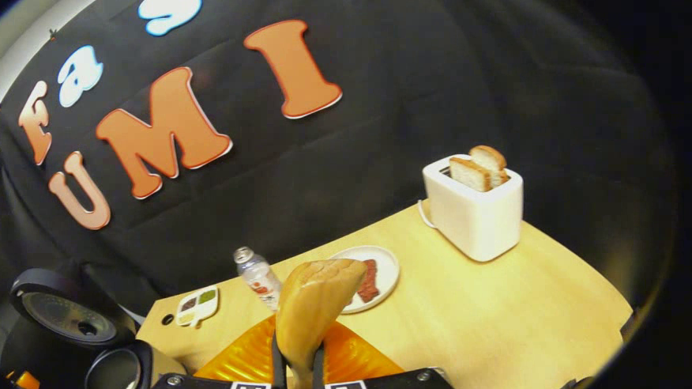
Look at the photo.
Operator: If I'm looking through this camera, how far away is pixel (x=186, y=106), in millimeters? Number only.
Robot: 517
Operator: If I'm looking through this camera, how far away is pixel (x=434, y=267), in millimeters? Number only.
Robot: 466
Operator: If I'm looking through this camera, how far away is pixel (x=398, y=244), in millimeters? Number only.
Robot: 583
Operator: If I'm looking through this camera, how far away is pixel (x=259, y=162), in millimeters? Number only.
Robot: 618
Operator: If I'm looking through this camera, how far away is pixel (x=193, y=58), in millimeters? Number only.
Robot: 476
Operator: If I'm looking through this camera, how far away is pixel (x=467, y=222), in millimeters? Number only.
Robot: 408
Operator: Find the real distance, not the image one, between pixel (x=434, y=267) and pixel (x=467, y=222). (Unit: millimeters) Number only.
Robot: 126
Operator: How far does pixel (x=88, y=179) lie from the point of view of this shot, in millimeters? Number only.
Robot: 496
